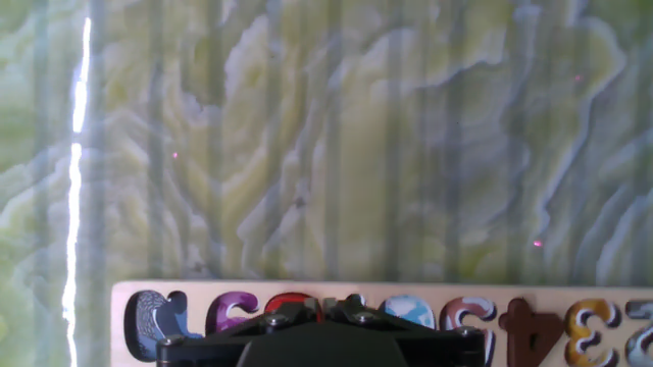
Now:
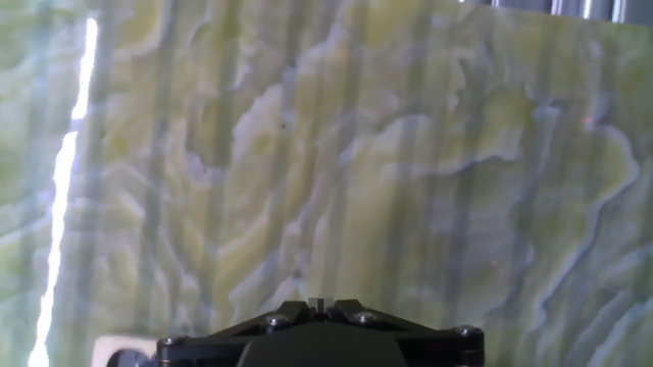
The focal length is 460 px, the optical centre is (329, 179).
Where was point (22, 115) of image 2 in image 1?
[26, 76]
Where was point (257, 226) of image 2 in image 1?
[257, 158]
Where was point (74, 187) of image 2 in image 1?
[81, 139]
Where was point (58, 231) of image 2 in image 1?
[69, 185]
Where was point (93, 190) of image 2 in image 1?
[98, 140]
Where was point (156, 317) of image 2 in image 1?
[169, 260]
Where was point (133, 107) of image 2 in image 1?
[127, 56]
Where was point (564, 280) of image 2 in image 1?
[564, 178]
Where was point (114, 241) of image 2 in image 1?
[123, 187]
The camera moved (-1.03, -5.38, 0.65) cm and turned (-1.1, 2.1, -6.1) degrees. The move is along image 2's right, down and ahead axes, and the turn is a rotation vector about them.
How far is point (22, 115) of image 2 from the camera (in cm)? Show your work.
Same point in image 1: (26, 76)
Lens distortion: small
Without the rotation = (26, 76) rotated by (1.1, -2.1, 6.1) degrees = (13, 30)
Shift in y = 30 - 115 = -85 px
Pixels from centre = 30 - 179 = -149 px
Depth = (focal length · move down - pixels from centre · move ahead) / shift = (460 · (-5.38) - (-149) · 0.65) / (-85) = (-2474.8 - (-96.85)) / (-85) = -2377.95 / (-85) = 28.0 cm
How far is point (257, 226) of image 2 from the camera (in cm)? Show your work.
Same point in image 1: (257, 158)
Lens distortion: small
Without the rotation = (257, 158) rotated by (1.1, -2.1, 6.1) degrees = (243, 141)
Shift in y = 141 - 226 = -85 px
Pixels from centre = 141 - 179 = -38 px
Depth = (focal length · move down - pixels from centre · move ahead) / shift = (460 · (-5.38) - (-38) · 0.65) / (-85) = (-2474.8 - (-24.7)) / (-85) = -2450.1 / (-85) = 28.8 cm
